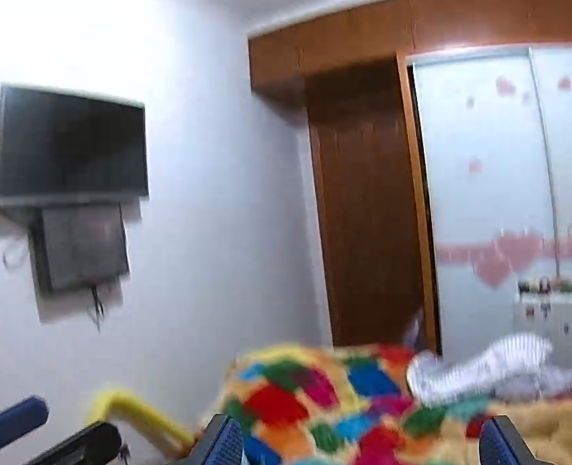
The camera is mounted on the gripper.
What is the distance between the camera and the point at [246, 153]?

8.8 ft.

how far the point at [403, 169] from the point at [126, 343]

Around 7.1 ft.

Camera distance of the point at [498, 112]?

The depth is 6.7 ft.

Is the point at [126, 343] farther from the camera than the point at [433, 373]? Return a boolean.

True

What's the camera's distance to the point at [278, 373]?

3.8 ft, roughly.

